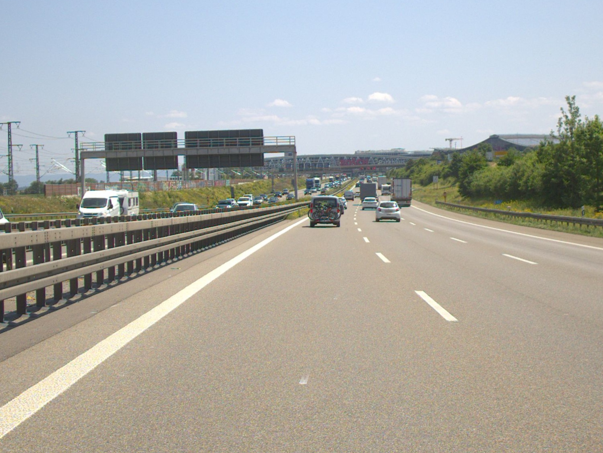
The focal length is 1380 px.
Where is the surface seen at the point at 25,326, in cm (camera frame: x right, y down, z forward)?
(-332, 119, 1669)

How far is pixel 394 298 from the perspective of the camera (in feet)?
70.3

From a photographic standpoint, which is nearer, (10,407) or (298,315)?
(10,407)

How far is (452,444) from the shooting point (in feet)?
28.8

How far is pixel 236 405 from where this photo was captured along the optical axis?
10.3 metres

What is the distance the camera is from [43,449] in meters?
8.50

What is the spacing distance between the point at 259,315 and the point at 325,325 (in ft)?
5.52

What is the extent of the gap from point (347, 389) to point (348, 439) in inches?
94.0

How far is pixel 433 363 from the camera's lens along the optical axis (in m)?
13.0

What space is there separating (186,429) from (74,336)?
643 centimetres

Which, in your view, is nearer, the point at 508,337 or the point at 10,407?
the point at 10,407

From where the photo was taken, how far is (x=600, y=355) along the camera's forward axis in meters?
13.8

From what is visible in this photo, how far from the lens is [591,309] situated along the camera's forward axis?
64.5 ft

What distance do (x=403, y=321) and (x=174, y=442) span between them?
29.9 feet

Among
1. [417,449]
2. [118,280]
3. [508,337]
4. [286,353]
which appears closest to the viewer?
[417,449]

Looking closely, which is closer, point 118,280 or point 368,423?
point 368,423

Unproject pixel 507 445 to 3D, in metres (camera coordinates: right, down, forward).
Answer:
(1.29, 1.36, 8.68)

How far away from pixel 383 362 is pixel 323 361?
58cm

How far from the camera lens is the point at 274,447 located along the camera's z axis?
8.56 m

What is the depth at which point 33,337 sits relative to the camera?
15.3 m

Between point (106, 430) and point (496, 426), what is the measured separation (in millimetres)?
2626

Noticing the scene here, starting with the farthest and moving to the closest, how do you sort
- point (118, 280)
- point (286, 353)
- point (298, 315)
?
point (118, 280) → point (298, 315) → point (286, 353)

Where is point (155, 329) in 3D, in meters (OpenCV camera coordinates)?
(-1.72, 1.20, 16.25)
